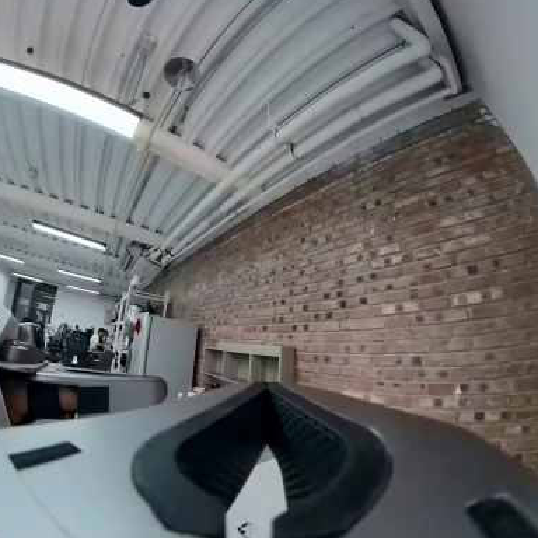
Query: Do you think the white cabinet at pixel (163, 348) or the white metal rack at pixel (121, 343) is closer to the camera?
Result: white cabinet
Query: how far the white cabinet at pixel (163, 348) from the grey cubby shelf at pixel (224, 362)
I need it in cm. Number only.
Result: 71.8
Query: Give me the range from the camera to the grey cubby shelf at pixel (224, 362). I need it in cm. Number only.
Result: 147.1
